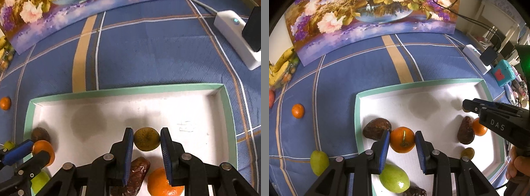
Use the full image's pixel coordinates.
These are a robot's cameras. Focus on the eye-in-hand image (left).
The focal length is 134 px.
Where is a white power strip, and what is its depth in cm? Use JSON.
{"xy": [240, 39], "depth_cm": 15.7}
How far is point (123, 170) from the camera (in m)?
0.069
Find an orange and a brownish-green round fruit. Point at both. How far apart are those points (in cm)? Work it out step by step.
Orange: at (43, 145), depth ~ 12.7 cm
Brownish-green round fruit: at (147, 139), depth ~ 11.5 cm
Offset across the image ~ 13.4 cm
Depth offset = 12.7 - 11.5 = 1.2 cm
Distance = sqrt(offset across the image**2 + depth offset**2) = sqrt(13.4**2 + 1.2**2) = 13.5 cm
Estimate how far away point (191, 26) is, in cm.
20.4
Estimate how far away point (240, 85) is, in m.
0.150
